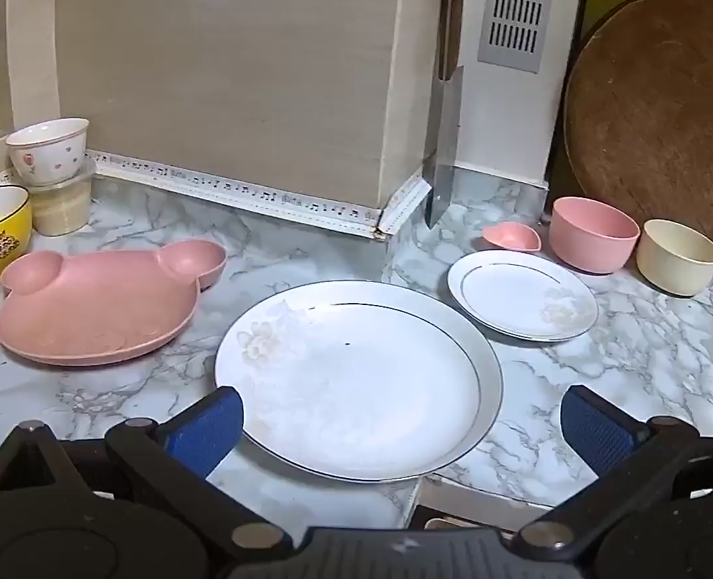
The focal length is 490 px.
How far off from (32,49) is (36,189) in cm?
19.8

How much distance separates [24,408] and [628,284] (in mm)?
630

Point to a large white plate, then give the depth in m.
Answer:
(358, 376), 0.381 m

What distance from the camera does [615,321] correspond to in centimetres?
46.3

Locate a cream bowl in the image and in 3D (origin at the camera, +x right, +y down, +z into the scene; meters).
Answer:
(678, 257), at (0.365, -0.034, 0.476)

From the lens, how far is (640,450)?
0.259 feet

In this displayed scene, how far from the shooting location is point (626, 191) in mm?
573

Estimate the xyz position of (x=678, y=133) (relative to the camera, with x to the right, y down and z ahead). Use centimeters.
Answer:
(40.3, -19.7, 50.5)

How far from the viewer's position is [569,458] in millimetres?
318

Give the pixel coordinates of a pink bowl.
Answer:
[594,234]

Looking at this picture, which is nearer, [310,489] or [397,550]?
[397,550]

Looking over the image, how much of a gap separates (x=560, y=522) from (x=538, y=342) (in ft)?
1.294

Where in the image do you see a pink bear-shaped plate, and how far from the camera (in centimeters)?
(100,308), 41.7 centimeters

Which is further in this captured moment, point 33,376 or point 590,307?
point 590,307

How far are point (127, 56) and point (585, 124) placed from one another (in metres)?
0.559

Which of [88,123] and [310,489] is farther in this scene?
[88,123]

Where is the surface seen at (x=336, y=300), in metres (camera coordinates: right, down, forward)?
(-0.017, 0.009, 0.424)

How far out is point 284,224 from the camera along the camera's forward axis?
0.494m

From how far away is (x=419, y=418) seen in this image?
1.145ft

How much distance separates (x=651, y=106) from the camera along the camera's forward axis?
499 millimetres

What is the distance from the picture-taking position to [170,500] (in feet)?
0.233

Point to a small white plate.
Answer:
(523,294)
